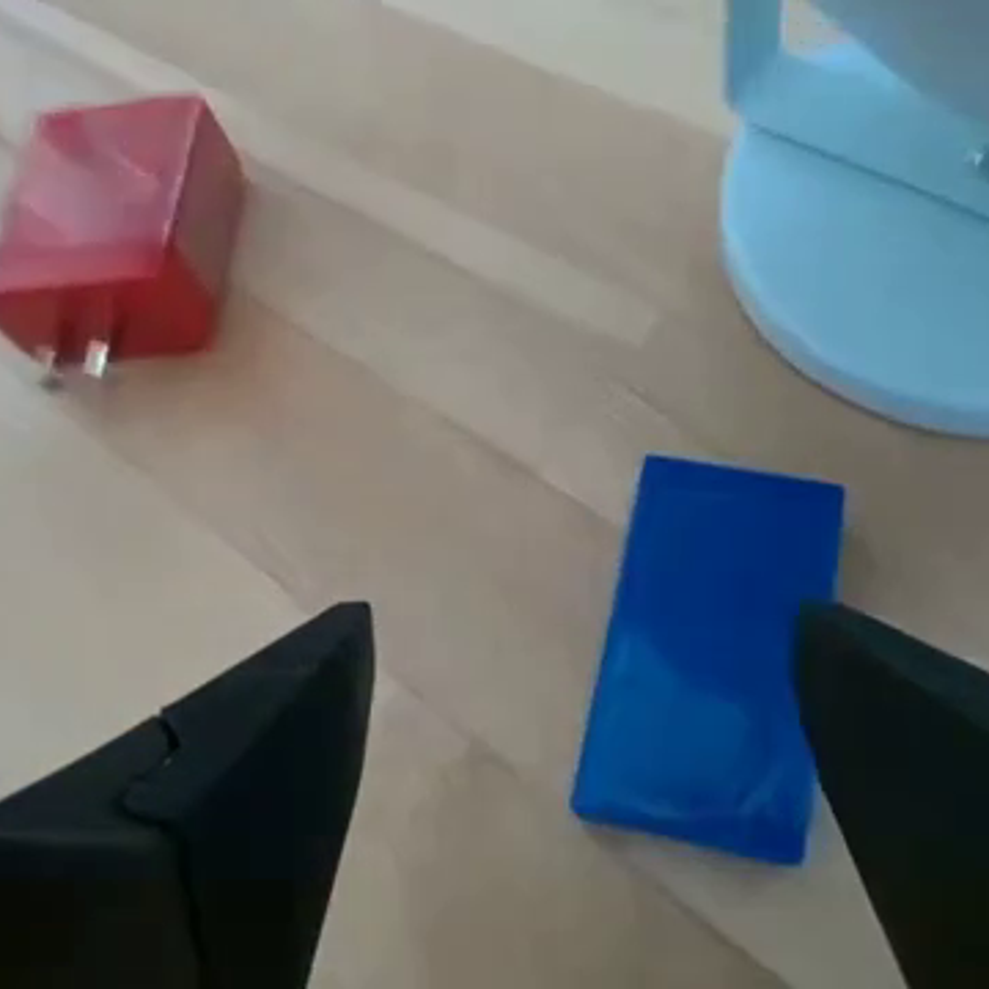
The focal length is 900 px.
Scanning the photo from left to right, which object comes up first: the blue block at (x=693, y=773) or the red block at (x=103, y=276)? the red block
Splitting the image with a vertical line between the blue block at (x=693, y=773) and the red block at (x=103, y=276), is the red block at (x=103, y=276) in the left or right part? left
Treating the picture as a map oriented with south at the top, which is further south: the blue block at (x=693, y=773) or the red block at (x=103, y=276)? the red block
